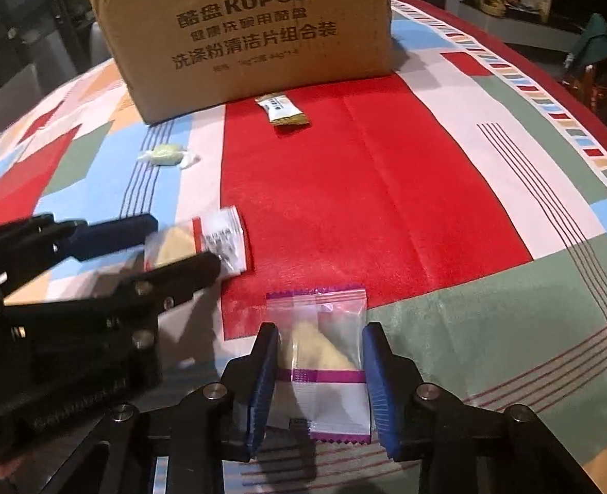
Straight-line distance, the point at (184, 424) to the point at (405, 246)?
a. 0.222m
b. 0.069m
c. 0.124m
c. 0.124m
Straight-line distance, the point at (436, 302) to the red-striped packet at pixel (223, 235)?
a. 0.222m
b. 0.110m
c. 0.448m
b. 0.110m
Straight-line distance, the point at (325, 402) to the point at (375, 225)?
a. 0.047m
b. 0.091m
b. 0.091m
